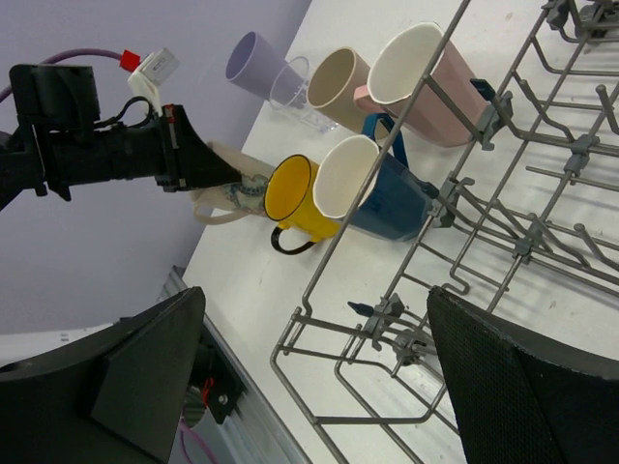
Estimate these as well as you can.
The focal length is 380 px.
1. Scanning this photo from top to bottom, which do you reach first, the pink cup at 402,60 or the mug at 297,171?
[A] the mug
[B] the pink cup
[B]
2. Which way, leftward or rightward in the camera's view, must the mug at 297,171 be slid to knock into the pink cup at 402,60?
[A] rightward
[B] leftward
[A]
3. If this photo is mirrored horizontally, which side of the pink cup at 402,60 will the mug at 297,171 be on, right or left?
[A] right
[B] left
[A]
